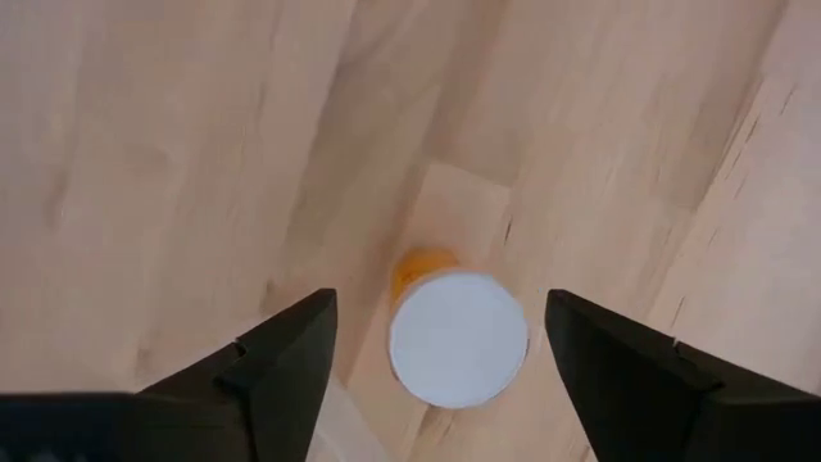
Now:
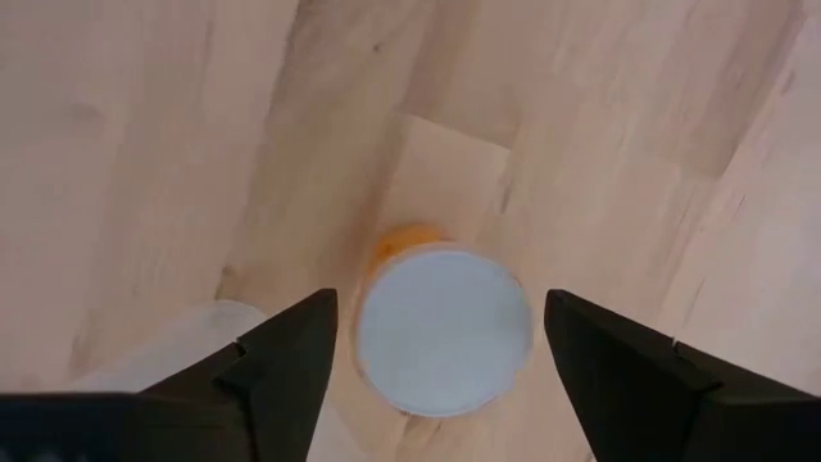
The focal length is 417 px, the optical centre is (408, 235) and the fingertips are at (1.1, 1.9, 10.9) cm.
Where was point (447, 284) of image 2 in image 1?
[461, 301]
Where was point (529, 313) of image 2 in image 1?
[526, 325]
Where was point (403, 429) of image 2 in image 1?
[422, 421]
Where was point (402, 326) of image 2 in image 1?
[425, 333]
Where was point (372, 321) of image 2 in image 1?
[401, 332]
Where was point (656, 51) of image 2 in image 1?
[636, 105]
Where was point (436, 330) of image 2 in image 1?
[453, 336]
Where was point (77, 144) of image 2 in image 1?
[148, 182]
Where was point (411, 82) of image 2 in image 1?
[428, 132]
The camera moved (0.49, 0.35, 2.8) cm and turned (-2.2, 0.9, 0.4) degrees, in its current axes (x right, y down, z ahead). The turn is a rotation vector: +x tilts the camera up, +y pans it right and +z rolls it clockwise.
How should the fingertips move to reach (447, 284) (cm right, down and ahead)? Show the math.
In image 1: (461, 301)
Lens distortion: small
Without the rotation = (461, 301) rotated by (2.2, -0.9, -0.4) degrees = (454, 284)
Parallax in x = 454 - 447 = 7 px, too small to triangulate
Depth by eye ~ 10.1 cm
Right of the camera = (x - centre x) * depth / focal length = (447 - 408) * 10.1 / 417 = 0.9 cm
Down from the camera = (y - centre y) * depth / focal length = (284 - 235) * 10.1 / 417 = 1.2 cm
Offset = (right, down, depth) - fingertips = (0.9, 1.2, 10.1) - (1.1, 1.9, 10.9) = (-0.2, -0.7, -0.8) cm
Would closing now pinch that exact spot? yes
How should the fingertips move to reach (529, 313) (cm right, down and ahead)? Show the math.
In image 1: (526, 325)
Lens distortion: small
Without the rotation = (526, 325) rotated by (2.2, -0.9, -0.4) degrees = (519, 307)
Parallax in x = 519 - 529 = -10 px
Pixels from centre = 519 - 408 = 111 px
Depth = (focal length * move right - pixels from centre * move ahead) / parallax = (417 * 0.49 - 111 * 2.8) / (-10) = (204.33 - 310.8) / (-10) = -106.47 / (-10) = 10.6 cm
Right of the camera = (x - centre x) * depth / focal length = (529 - 408) * 10.6 / 417 = 3.1 cm
Down from the camera = (y - centre y) * depth / focal length = (313 - 235) * 10.6 / 417 = 2.0 cm
Offset = (right, down, depth) - fingertips = (3.1, 2.0, 10.6) - (1.1, 1.9, 10.9) = (2.0, 0.1, -0.3) cm
Would closing now pinch that exact spot? maybe
